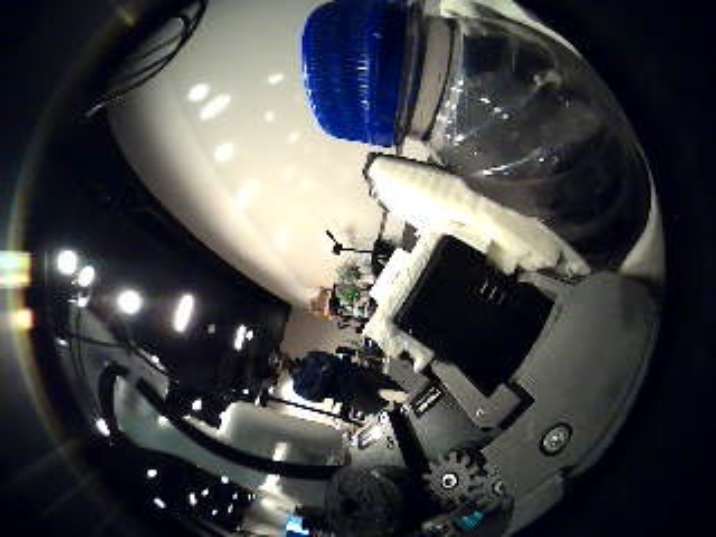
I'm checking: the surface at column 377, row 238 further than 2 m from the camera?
no
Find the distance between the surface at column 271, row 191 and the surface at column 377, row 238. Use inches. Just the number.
35.8
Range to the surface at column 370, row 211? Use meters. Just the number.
1.182
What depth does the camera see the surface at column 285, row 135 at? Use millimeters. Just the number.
751
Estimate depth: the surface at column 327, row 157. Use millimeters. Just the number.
856
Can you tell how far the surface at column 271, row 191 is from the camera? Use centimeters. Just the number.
117.1
